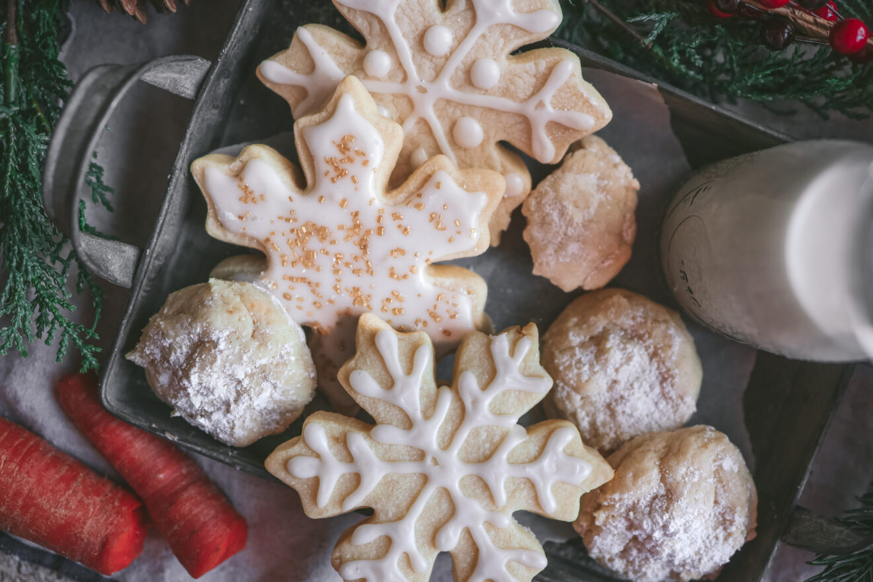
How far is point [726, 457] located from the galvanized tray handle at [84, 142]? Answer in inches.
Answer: 7.8 inches
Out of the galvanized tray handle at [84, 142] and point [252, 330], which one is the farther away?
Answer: point [252, 330]
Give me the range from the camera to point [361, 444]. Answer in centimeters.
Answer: 24.5 centimeters
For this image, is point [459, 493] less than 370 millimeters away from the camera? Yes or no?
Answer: yes
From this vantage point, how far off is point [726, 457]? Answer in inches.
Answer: 10.1 inches
